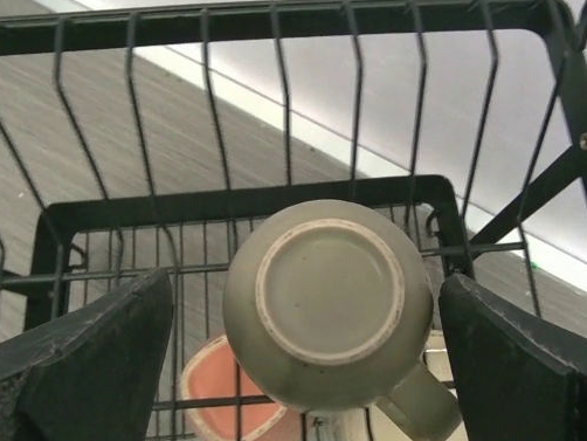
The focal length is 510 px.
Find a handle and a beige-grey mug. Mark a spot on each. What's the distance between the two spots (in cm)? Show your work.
Handle: pixel (418, 406), depth ≈ 13.4 cm
Beige-grey mug: pixel (329, 301), depth ≈ 11.8 cm
Offset in the image plane ≈ 3.9 cm
Depth offset = 13.4 − 11.8 = 1.6 cm
Total distance = √(offset in the image plane² + depth offset²) = √(3.9² + 1.6²) = 4.2 cm
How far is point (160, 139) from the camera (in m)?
0.433
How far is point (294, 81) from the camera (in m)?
0.411
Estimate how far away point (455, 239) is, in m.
0.340
